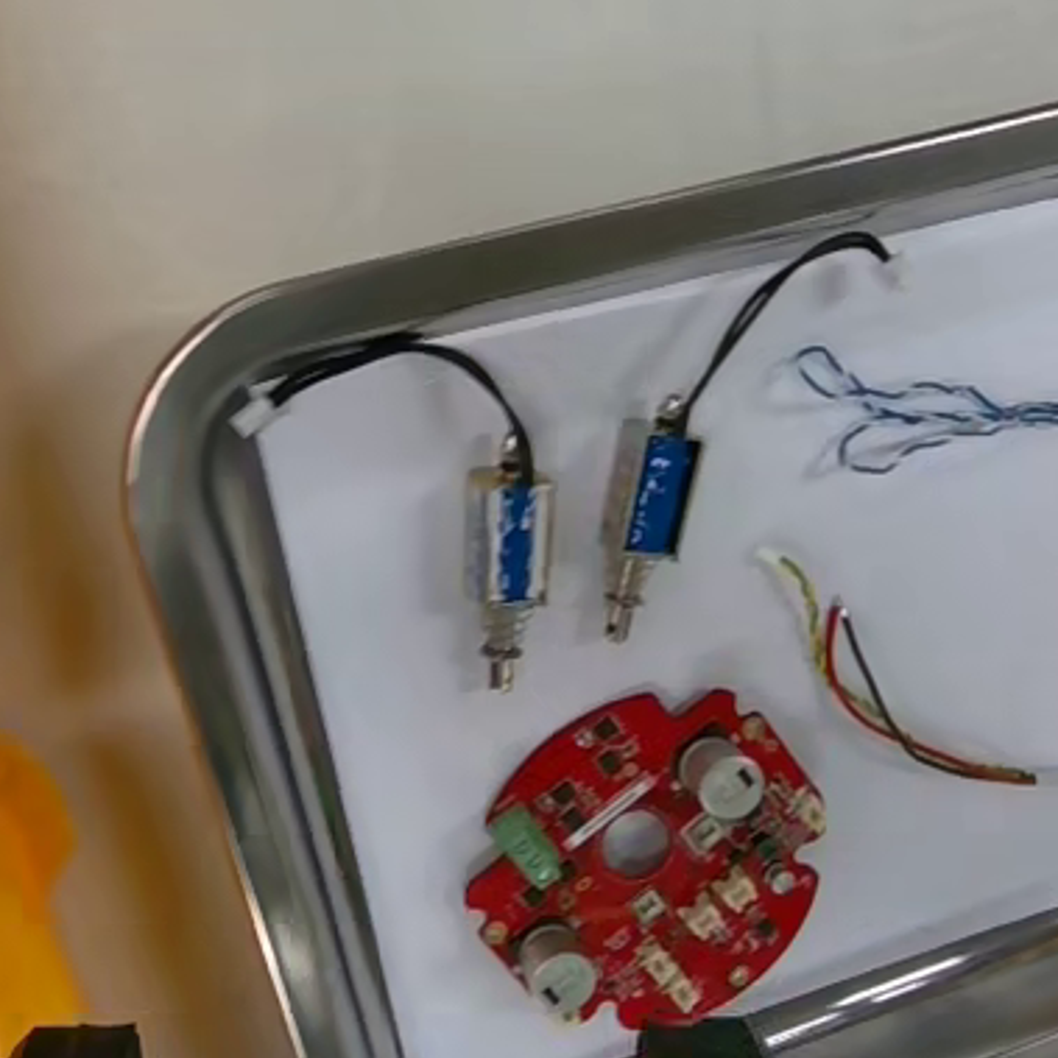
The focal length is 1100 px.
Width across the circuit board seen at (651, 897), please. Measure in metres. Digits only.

0.091

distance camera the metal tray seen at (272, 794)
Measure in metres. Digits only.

0.232

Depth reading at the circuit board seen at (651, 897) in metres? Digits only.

0.281

